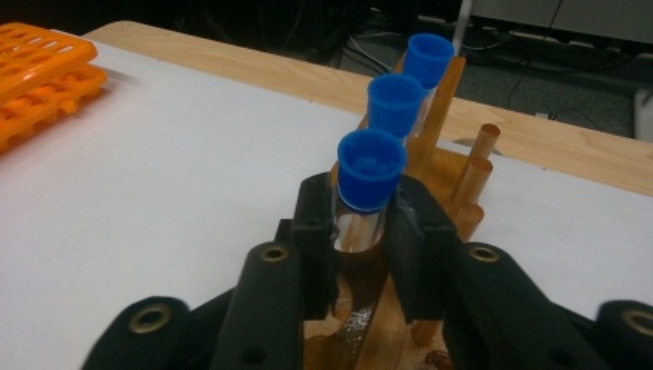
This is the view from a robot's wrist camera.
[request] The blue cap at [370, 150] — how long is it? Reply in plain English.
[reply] Along its longest axis, the blue cap at [370, 150] measures 0.019m.
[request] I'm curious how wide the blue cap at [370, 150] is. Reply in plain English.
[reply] Measured across, the blue cap at [370, 150] comes to 0.013m.
